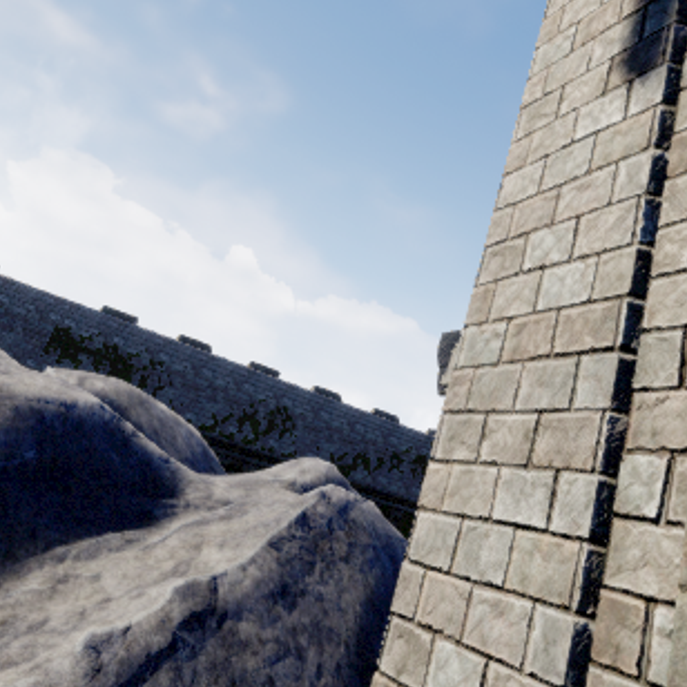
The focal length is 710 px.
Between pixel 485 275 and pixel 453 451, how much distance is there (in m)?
0.76

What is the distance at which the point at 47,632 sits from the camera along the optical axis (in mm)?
3085

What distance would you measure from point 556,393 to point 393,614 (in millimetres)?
1029

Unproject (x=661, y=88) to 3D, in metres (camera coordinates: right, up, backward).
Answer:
(1.14, 0.91, -2.34)

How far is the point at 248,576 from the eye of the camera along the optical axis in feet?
12.3

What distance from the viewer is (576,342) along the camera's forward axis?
230cm

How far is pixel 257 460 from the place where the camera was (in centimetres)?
2562

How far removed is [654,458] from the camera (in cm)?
192

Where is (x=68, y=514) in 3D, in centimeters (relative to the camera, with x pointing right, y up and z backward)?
(-136, -83, -397)

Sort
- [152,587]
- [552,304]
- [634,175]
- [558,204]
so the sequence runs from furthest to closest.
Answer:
[152,587], [558,204], [552,304], [634,175]

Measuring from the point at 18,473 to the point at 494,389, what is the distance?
2584 millimetres

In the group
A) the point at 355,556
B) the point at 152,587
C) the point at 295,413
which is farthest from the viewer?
the point at 295,413

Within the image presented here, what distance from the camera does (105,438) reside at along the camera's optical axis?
4.65 m

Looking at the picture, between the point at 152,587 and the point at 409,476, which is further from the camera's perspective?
the point at 409,476

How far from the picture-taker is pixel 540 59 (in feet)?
10.6

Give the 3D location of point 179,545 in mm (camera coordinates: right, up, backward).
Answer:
(-809, -1010, -3981)

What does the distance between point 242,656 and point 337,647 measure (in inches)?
24.4

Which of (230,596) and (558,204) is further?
(230,596)

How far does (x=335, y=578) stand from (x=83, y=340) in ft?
68.6

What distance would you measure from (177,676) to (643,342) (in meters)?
2.25

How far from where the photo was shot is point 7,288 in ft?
74.5

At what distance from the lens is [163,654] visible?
3.14 metres

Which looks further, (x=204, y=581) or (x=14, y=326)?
(x=14, y=326)
